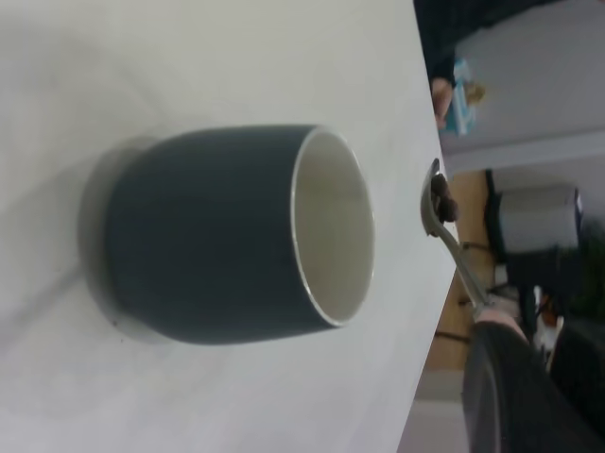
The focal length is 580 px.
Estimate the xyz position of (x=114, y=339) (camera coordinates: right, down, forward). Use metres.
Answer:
(-0.081, 0.044, 0.243)

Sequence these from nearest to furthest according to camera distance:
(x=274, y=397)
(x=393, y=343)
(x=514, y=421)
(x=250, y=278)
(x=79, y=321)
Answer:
1. (x=514, y=421)
2. (x=250, y=278)
3. (x=79, y=321)
4. (x=274, y=397)
5. (x=393, y=343)

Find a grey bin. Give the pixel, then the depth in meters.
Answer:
[533,221], 3.199 meters

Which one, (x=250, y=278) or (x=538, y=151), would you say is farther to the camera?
(x=538, y=151)

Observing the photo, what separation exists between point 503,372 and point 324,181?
17.4 cm

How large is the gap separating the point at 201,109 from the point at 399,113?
1.199 ft

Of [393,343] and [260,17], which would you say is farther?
[393,343]

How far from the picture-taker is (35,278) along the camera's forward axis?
212mm

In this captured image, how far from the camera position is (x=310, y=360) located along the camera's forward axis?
1.301 feet

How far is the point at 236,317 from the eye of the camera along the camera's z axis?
0.221m

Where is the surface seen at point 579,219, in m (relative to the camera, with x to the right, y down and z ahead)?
(1.406, -0.073, 3.045)

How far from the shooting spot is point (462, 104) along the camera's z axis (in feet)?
4.438

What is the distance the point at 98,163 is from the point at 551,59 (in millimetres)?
1234

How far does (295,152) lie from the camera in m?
0.206

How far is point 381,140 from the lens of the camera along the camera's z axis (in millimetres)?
574

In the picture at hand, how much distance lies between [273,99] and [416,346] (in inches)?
13.59

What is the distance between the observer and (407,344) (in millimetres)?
593

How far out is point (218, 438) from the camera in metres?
0.299
